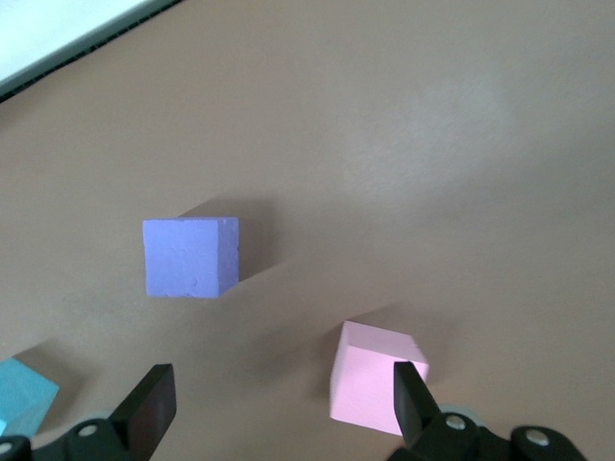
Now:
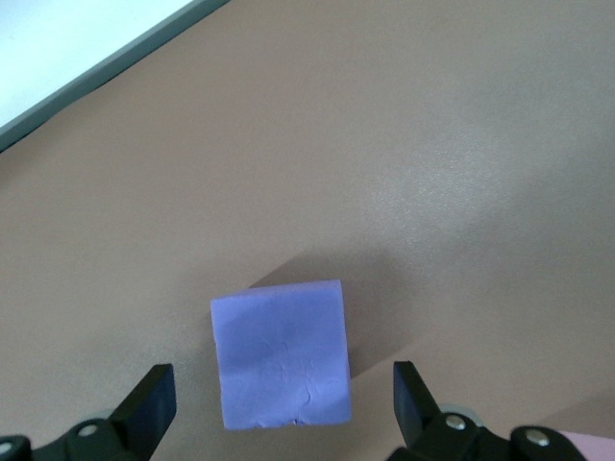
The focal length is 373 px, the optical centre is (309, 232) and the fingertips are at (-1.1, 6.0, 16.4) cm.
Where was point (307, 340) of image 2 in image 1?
[197, 249]
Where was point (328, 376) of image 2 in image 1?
[208, 271]
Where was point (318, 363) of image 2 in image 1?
[203, 263]
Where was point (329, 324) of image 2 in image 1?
[210, 241]
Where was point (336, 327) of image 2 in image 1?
[214, 245]
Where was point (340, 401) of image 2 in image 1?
[214, 285]
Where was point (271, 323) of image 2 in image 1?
[178, 238]
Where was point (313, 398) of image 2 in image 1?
[198, 282]
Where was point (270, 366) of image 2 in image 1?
[175, 262]
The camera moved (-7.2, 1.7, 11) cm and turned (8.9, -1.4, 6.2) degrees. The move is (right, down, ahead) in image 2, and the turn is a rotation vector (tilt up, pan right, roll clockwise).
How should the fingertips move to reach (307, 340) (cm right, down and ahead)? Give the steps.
Match in image 1: (197, 249)
Lens distortion: small
Without the rotation = (197, 249) rotated by (-8.9, 1.4, -6.2) degrees = (210, 319)
Shift in x = 210 - 307 = -97 px
Pixels from centre = 210 - 309 = -99 px
Depth = (focal length × move right - pixels from centre × move ahead) / shift = (373 × (-7.2) - (-99) × 11) / (-97) = (-2685.6 - (-1089)) / (-97) = -1596.6 / (-97) = 16.5 cm
Right of the camera = (x - centre x) × depth / focal length = (307 - 309) × 16.5 / 373 = -0.1 cm
Down from the camera = (y - centre y) × depth / focal length = (340 - 232) × 16.5 / 373 = 4.8 cm
Offset = (right, down, depth) - fingertips = (-0.1, 4.8, 16.5) - (-1.1, 6.0, 16.4) = (1.0, -1.2, 0.1) cm
Between the fingers? maybe
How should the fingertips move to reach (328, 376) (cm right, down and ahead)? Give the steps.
Match in image 1: (208, 271)
Lens distortion: small
Without the rotation = (208, 271) rotated by (-8.9, 1.4, -6.2) degrees = (223, 341)
Shift in x = 223 - 328 = -105 px
Pixels from centre = 223 - 309 = -86 px
Depth = (focal length × move right - pixels from centre × move ahead) / shift = (373 × (-7.2) - (-86) × 11) / (-105) = (-2685.6 - (-946)) / (-105) = -1739.6 / (-105) = 16.6 cm
Right of the camera = (x - centre x) × depth / focal length = (328 - 309) × 16.6 / 373 = 0.8 cm
Down from the camera = (y - centre y) × depth / focal length = (376 - 232) × 16.6 / 373 = 6.4 cm
Offset = (right, down, depth) - fingertips = (0.8, 6.4, 16.6) - (-1.1, 6.0, 16.4) = (1.9, 0.4, 0.2) cm
Between the fingers? yes
